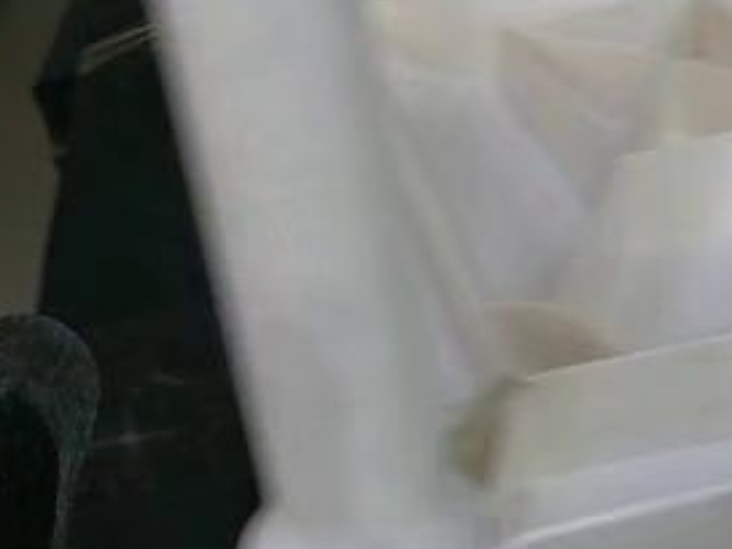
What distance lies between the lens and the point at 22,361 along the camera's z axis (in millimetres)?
88

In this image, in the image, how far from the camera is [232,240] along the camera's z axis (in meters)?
0.183

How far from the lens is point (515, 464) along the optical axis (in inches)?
9.12

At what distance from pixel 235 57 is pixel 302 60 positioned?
1.0 cm

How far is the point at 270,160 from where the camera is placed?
173 millimetres

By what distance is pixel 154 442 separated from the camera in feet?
1.134

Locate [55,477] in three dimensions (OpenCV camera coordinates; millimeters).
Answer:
(-25, 17, 91)

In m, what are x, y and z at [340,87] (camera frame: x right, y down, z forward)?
(-0.004, -0.029, 0.171)

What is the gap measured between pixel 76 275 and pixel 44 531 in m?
0.377

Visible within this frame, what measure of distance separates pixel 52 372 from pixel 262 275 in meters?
0.094

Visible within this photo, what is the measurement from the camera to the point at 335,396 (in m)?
0.195

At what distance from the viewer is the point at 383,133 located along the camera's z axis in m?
0.181

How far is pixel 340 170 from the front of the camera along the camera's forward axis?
0.577 feet

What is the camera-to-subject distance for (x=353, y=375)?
0.193m

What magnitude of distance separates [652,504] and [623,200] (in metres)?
0.155

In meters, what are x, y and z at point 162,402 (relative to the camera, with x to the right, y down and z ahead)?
(-0.066, 0.042, 0.363)

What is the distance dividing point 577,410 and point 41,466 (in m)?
0.168
